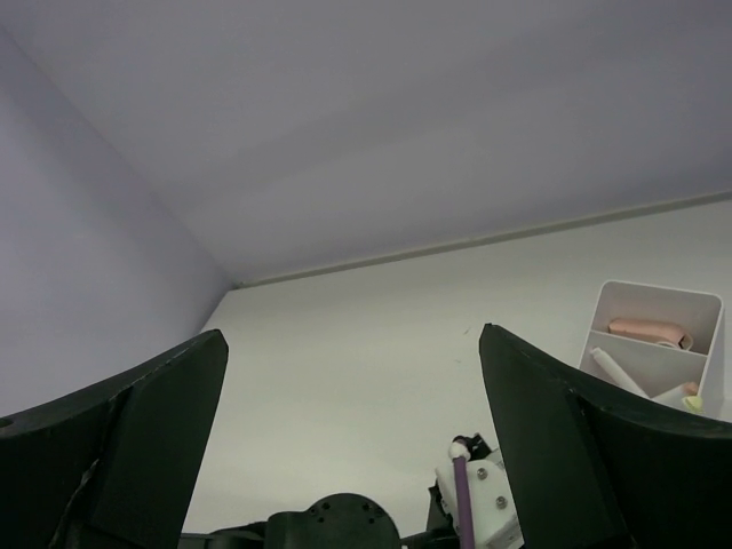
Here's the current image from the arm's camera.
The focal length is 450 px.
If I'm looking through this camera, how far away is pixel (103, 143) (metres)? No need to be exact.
0.88 m.
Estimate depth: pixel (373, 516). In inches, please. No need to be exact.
9 in.
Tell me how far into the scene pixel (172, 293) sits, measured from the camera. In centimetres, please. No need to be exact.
99 cm.
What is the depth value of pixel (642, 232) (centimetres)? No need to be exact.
63 cm.
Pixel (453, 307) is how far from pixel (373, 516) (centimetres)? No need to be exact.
48 cm.
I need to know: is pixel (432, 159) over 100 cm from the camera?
Nope.
